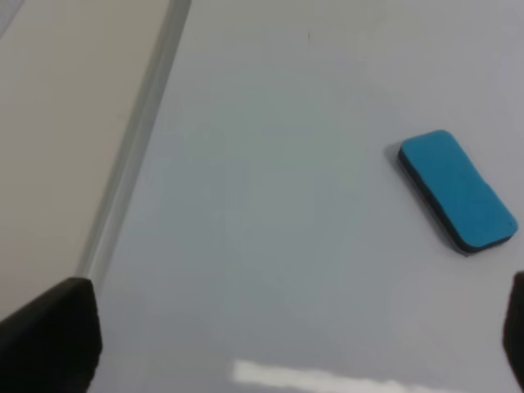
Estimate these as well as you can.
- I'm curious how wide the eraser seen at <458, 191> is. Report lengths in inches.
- about 1.4 inches
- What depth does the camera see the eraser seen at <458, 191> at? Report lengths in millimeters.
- about 308 millimeters
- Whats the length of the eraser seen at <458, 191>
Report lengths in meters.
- about 0.083 meters
